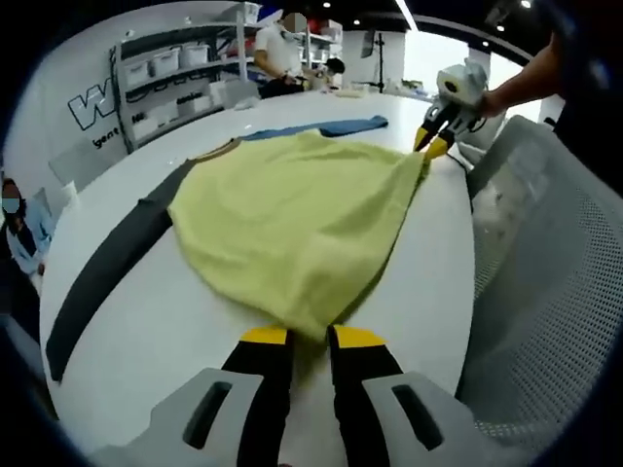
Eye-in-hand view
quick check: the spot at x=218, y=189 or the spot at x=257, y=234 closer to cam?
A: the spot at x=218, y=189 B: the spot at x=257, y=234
B: the spot at x=257, y=234
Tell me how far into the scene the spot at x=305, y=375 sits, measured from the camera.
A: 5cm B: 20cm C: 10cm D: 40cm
C: 10cm
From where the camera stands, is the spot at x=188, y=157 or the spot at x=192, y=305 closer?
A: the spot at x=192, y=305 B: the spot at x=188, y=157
A: the spot at x=192, y=305
